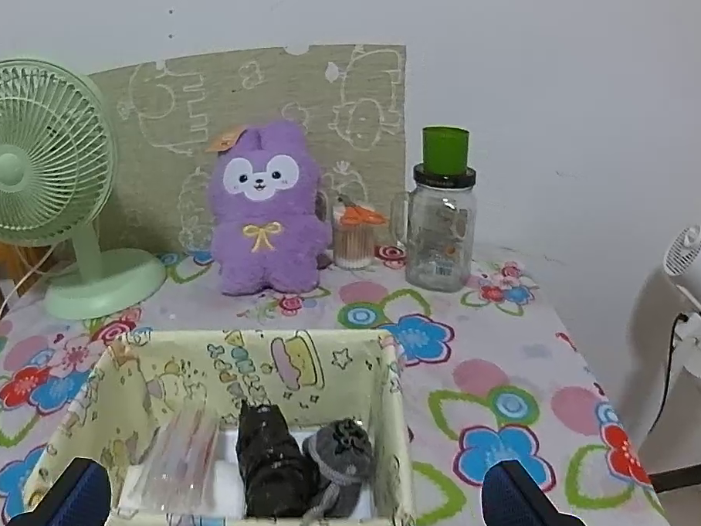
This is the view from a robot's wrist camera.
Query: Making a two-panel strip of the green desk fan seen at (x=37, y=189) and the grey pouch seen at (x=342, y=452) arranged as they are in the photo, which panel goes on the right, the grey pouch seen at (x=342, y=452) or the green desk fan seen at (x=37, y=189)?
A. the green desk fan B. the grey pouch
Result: B
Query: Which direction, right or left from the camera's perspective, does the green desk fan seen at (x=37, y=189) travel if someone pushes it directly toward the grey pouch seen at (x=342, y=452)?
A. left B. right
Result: B
